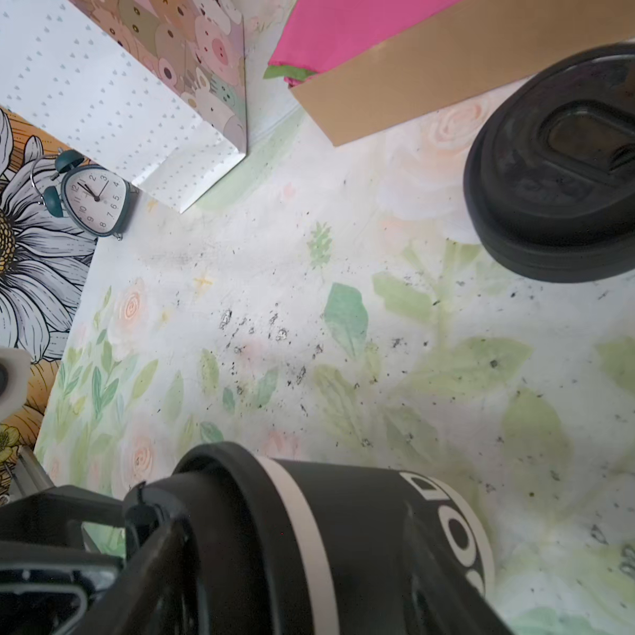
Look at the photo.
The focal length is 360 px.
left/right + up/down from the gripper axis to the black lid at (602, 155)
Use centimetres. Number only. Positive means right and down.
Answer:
[+12.0, -8.3]
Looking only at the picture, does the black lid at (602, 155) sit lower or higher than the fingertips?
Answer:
higher
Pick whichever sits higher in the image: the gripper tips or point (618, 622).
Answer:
the gripper tips
